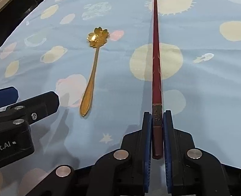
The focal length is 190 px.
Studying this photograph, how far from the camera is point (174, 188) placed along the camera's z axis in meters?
0.06

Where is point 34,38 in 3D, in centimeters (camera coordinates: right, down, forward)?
(-15.7, -9.7, 29.7)

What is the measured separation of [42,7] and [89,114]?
341 mm

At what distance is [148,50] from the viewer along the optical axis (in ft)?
0.62

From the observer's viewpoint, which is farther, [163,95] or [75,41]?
[75,41]

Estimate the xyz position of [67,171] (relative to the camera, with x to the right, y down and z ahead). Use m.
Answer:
(-0.023, 0.031, 0.071)

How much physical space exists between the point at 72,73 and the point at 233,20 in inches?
7.65

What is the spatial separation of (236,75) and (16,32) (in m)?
0.42

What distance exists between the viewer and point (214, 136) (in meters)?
0.12

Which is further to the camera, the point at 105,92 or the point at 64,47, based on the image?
the point at 64,47

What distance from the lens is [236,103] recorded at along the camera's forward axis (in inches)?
4.92

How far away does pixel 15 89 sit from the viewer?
19.3 cm

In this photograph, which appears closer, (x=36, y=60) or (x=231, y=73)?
(x=231, y=73)

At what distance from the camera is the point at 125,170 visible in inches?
2.96

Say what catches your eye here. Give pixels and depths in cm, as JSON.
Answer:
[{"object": "flower-shaped bowl", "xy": [93, 67], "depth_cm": 20.2}, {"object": "dark red chopstick", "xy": [156, 56], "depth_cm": 16.3}]

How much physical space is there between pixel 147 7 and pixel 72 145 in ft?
0.65

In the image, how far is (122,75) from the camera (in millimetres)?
182

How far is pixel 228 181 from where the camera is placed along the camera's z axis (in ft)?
0.20
